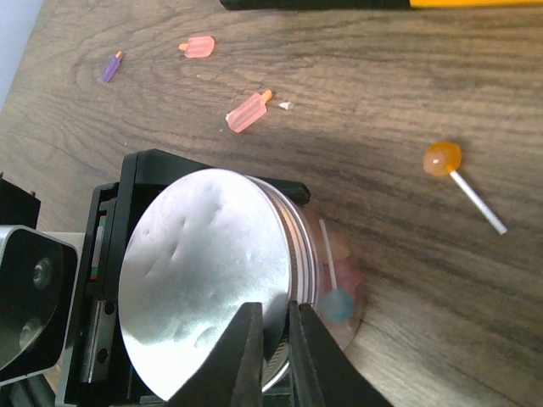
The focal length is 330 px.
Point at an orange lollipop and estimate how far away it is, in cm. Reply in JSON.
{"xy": [444, 156], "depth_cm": 13.4}
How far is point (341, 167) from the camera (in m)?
0.172
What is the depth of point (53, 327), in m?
0.131
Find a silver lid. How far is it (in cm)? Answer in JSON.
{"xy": [208, 253], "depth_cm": 11.6}
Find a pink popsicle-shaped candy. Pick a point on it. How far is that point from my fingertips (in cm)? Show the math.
Where the fingertips would meet: pixel (275, 322), depth ≈ 9.5 cm
Pink popsicle-shaped candy: pixel (251, 109), depth ≈ 21.0 cm
Ahead = object depth - fingertip depth = 21.0 - 9.5 = 11.5 cm
Right of the fingertips ≈ -1.3 cm
Down from the fingertips ≈ -9.4 cm
Total distance = √(ahead² + right² + down²) = √(11.5² + (-1.3)² + (-9.4)²) = 14.9 cm
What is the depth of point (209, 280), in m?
0.113
